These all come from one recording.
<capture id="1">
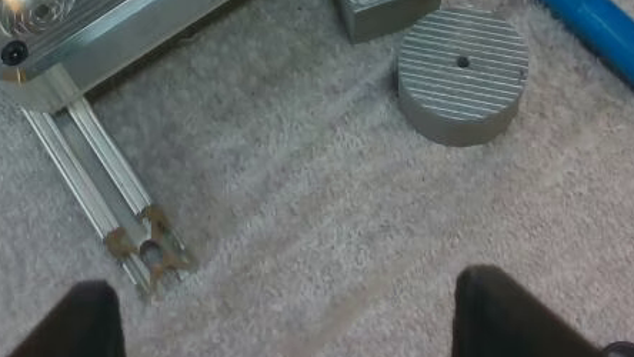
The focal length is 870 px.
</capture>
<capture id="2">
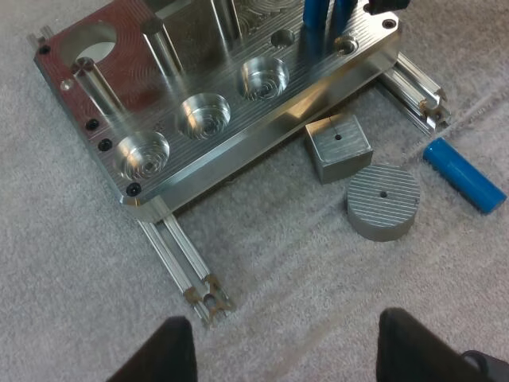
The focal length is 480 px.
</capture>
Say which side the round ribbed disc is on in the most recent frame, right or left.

right

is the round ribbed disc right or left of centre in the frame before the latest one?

right

